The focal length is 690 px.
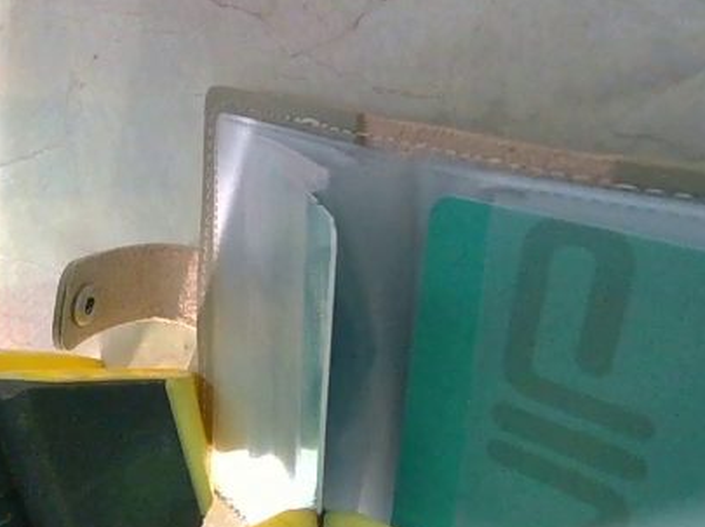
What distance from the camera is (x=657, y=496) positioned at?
95mm

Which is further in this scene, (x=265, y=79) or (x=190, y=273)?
(x=190, y=273)

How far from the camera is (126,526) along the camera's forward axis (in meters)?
0.139

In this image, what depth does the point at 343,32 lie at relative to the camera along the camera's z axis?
5.39 inches

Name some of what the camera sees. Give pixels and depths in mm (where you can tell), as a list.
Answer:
- teal credit card (596,376): 101 mm
- thin clear pocket leaf (319,341)

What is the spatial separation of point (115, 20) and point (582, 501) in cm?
17.2

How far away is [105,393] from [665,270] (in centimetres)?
10.6

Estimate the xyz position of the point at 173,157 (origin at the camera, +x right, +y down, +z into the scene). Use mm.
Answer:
(-48, -28, 181)

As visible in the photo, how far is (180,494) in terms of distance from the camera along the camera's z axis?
0.151 meters

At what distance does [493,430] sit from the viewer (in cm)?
11.4

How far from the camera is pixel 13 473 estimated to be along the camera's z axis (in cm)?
12.6

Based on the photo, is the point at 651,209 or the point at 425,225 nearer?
the point at 651,209

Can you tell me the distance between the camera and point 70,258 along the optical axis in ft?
0.748

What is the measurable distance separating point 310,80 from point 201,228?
52mm

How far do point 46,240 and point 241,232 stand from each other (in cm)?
11.4

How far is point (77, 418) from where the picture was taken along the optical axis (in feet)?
0.431

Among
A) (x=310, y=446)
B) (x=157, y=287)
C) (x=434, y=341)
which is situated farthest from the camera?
(x=157, y=287)

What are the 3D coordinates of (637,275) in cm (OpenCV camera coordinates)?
(3.9, 0.2, 9.6)
